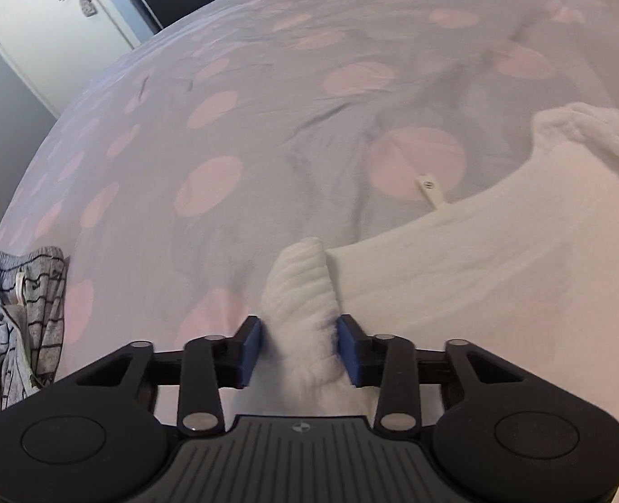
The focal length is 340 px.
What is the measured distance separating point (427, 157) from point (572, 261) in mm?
120

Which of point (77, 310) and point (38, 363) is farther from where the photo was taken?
point (77, 310)

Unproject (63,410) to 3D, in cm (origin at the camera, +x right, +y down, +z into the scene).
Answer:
(-5.3, 3.5, 5.3)

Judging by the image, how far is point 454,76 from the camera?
25.5 cm

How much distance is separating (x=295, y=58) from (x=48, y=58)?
224.6 cm

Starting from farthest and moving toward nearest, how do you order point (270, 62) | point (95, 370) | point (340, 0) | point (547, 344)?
point (340, 0) → point (270, 62) → point (547, 344) → point (95, 370)

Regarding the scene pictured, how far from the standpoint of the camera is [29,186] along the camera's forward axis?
622 millimetres

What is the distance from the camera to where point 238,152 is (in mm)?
297

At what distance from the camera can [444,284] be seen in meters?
0.17

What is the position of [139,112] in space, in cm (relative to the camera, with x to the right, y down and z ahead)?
(-28.9, -23.7, 48.8)

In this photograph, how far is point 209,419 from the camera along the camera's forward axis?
6.1cm

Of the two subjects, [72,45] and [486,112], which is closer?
[486,112]

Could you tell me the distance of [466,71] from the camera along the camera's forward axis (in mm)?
254

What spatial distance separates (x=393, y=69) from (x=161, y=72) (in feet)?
1.72

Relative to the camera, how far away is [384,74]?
289mm

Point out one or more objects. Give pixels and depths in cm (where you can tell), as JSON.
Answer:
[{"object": "white door", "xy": [41, 10]}, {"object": "grey patterned garment", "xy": [13, 316], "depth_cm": 23.6}]

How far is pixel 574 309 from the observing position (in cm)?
13.2

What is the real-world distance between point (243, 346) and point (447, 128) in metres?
0.21
